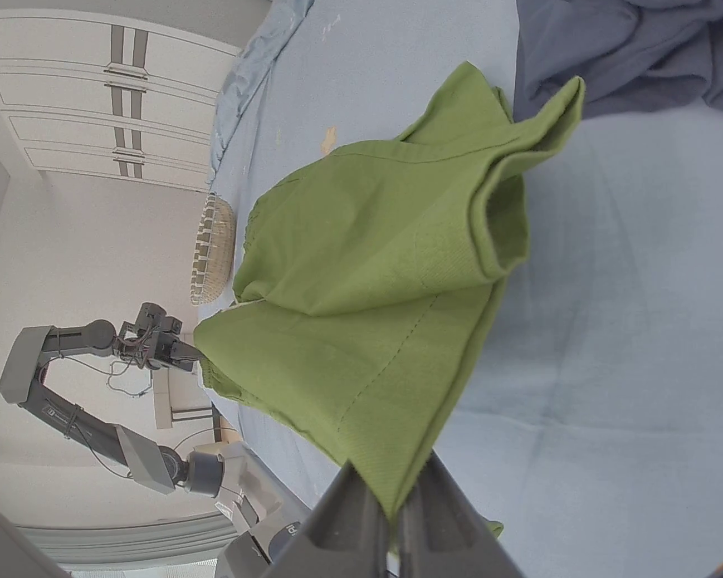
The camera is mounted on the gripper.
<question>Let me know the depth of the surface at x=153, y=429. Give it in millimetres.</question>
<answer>About 2623 millimetres.</answer>
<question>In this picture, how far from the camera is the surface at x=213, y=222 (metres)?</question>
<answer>About 0.552 metres.</answer>
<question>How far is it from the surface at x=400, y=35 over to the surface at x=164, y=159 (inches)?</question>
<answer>About 88.8 inches.</answer>
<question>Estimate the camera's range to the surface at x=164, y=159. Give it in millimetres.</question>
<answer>About 1778 millimetres.</answer>
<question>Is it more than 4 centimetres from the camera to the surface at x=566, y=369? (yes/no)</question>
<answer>Yes.</answer>
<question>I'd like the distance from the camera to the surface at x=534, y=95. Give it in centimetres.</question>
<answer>About 11.0 centimetres.</answer>
